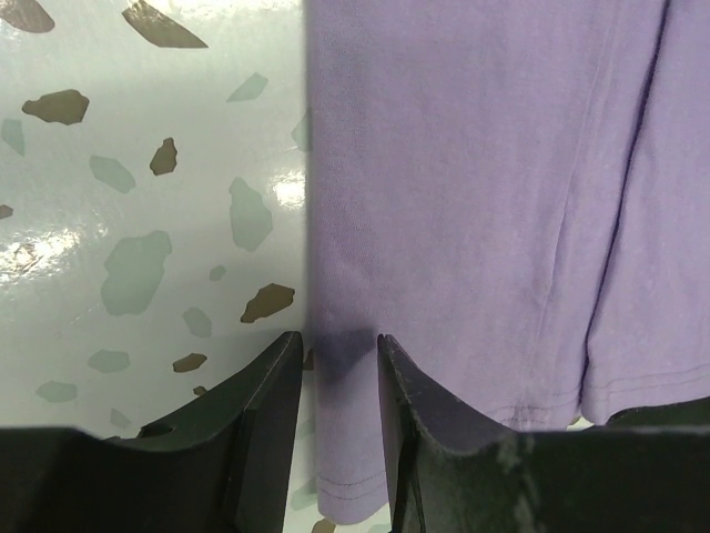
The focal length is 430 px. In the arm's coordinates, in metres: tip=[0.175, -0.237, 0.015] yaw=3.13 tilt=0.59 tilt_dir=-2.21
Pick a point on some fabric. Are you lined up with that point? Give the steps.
Fabric: at (508, 185)
Where the gripper would land: (332, 332)
Gap right in the picture ≈ 0.071 m
Gap up in the picture ≈ 0.048 m
Picture right, in the arm's axes = (cos(yaw), sin(yaw)) = (cos(3.13), sin(3.13)) = (-1.000, 0.012)
Picture up, in the arm's axes = (-sin(yaw), cos(yaw)) = (-0.012, -1.000)
Move = gap right * picture right + gap up * picture up = 0.071 * (-1.000, 0.012) + 0.048 * (-0.012, -1.000) = (-0.072, -0.047) m
New position = tip + move = (0.175, -0.237) + (-0.072, -0.047) = (0.103, -0.284) m
Length of the move = sqrt((-0.072)^2 + (-0.047)^2) = 0.086 m
Lined up (within 0.02 m)? 0.086 >= 0.02, so no
